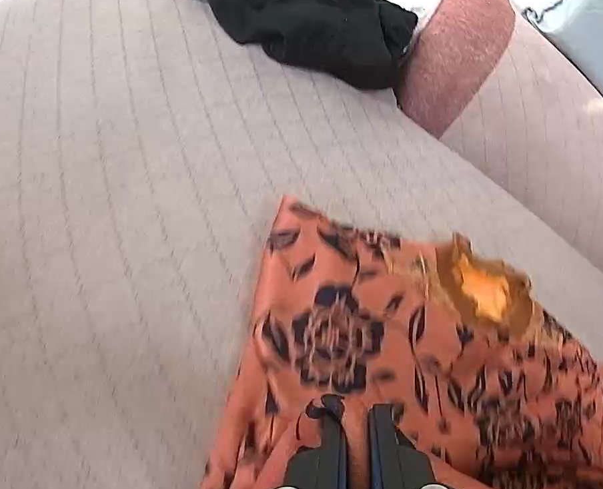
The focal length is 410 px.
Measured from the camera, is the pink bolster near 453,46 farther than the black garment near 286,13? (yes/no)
yes
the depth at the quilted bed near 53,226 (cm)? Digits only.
19.8
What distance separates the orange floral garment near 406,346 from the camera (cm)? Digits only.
23.1
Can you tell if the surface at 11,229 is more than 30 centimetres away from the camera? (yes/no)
no
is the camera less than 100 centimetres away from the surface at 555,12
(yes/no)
yes
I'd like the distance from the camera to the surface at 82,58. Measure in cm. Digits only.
27.1
